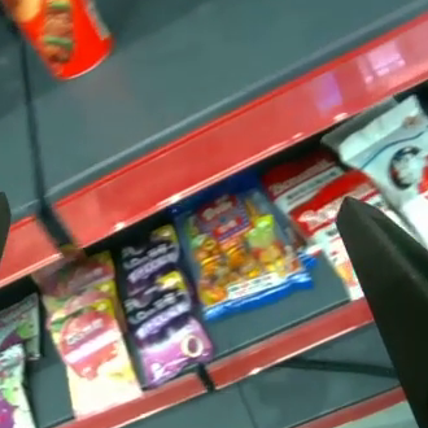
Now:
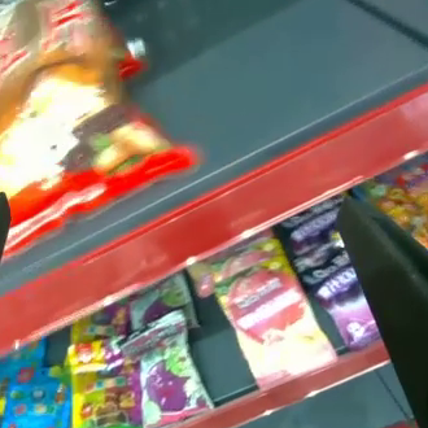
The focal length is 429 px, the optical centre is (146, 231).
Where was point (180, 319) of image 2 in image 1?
[19, 352]
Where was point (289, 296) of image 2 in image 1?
[108, 336]
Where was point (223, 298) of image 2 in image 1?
[56, 335]
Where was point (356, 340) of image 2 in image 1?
[155, 379]
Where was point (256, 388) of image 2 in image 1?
[72, 418]
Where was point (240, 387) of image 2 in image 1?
[62, 416]
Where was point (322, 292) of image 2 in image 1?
[139, 333]
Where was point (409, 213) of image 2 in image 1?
[216, 264]
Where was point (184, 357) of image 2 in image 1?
[18, 387]
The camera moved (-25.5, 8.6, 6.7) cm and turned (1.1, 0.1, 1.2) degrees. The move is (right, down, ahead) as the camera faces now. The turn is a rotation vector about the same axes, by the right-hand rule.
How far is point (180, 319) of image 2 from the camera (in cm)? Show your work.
In image 1: (19, 352)
Lens distortion: small
Without the rotation = (19, 352) rotated by (-1.1, -0.1, -1.2) degrees = (20, 364)
Parallax in x = 20 - 180 = -160 px
Pixels from centre = 20 - 146 = -126 px
Depth = (focal length * move right - pixels from centre * move ahead) / parallax = (429 * (-25.5) - (-126) * 6.7) / (-160) = (-10939.5 - (-844.2)) / (-160) = -10095.3 / (-160) = 63.1 cm
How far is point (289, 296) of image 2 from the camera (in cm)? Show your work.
In image 1: (108, 336)
Lens distortion: small
Without the rotation = (108, 336) rotated by (-1.1, -0.1, -1.2) degrees = (109, 346)
Parallax in x = 109 - 289 = -180 px
Pixels from centre = 109 - 146 = -37 px
Depth = (focal length * move right - pixels from centre * move ahead) / parallax = (429 * (-25.5) - (-37) * 6.7) / (-180) = (-10939.5 - (-247.9)) / (-180) = -10691.6 / (-180) = 59.4 cm
